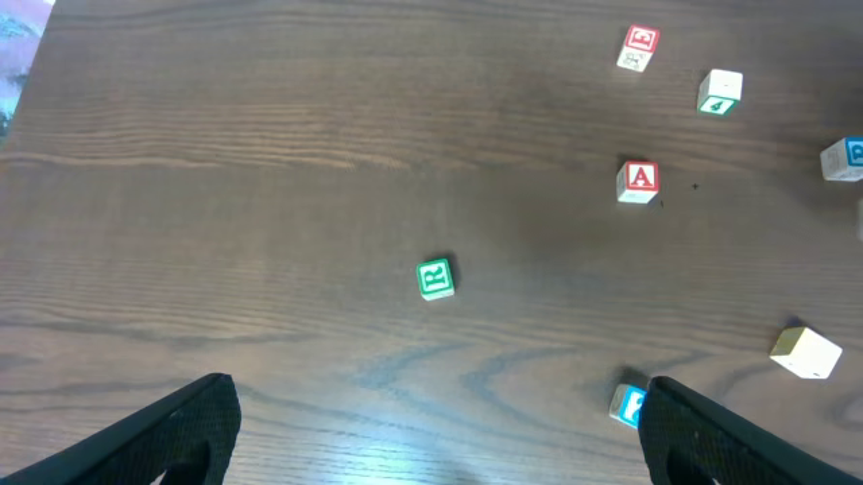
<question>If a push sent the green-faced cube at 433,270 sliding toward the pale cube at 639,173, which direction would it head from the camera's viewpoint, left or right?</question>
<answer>Right</answer>
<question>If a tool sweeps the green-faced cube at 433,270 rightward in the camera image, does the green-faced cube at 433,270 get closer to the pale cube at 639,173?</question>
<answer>Yes</answer>
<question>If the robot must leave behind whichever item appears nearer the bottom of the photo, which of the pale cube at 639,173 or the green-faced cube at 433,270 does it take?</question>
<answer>The pale cube</answer>
